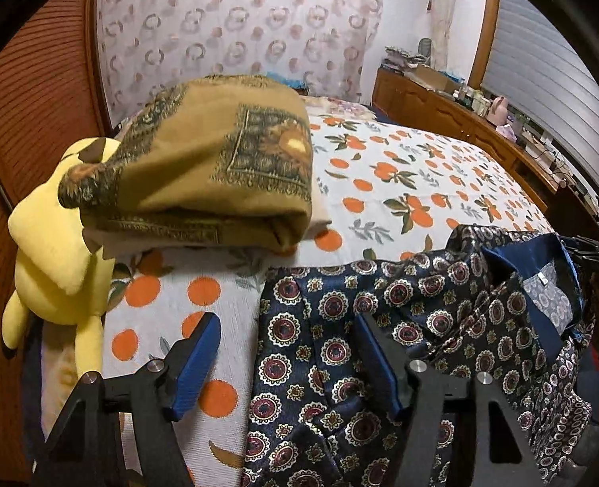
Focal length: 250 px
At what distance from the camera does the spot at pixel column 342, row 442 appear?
That's 81 millimetres.
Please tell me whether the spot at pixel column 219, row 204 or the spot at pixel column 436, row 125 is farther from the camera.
The spot at pixel column 436, row 125 is the more distant one.
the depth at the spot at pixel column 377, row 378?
About 76 millimetres from the camera.
